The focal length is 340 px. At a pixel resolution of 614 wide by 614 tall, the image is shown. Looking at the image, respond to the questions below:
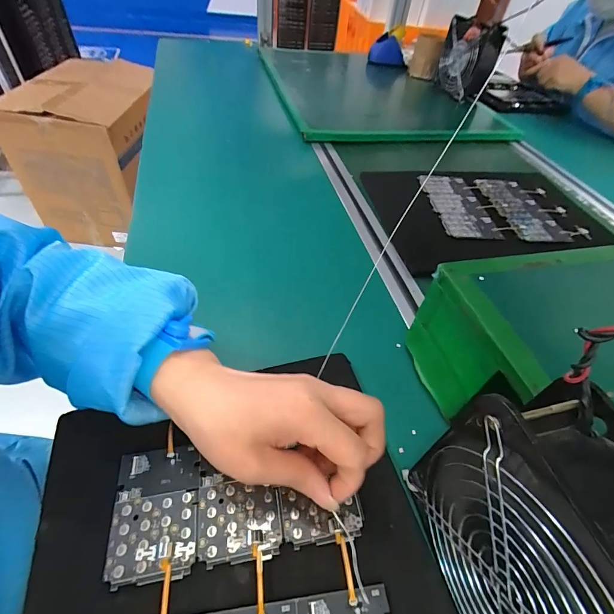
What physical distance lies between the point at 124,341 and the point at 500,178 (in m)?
0.614

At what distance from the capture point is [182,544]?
0.221 metres

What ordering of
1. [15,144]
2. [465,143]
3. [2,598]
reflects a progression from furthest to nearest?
[15,144]
[465,143]
[2,598]

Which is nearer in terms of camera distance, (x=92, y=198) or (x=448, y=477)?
(x=448, y=477)

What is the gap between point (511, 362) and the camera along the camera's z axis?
0.221m

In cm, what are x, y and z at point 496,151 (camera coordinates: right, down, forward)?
(38.7, -31.9, 69.9)

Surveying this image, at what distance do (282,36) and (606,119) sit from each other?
6.448 ft

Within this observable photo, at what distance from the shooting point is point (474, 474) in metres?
0.178

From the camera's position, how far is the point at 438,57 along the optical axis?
31.93 inches

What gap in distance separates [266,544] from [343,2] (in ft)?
5.502

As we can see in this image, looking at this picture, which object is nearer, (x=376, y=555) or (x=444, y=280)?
(x=376, y=555)

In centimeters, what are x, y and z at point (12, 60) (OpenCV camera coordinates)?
(-114.3, -95.9, 132.8)

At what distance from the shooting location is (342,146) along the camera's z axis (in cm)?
64.4

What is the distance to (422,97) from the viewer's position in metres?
0.905

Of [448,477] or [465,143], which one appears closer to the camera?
[448,477]

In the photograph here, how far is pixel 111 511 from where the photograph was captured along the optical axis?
0.760ft

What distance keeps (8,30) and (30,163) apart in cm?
60.3

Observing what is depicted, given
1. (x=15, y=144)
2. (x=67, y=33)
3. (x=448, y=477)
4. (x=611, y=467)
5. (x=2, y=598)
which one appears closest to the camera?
(x=611, y=467)

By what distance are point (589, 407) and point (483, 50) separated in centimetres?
82.4

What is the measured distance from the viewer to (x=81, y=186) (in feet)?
4.199

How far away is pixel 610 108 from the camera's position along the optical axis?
758 millimetres

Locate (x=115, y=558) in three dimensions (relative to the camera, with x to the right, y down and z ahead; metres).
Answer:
(-0.120, 0.158, 0.215)

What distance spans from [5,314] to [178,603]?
8.73 inches
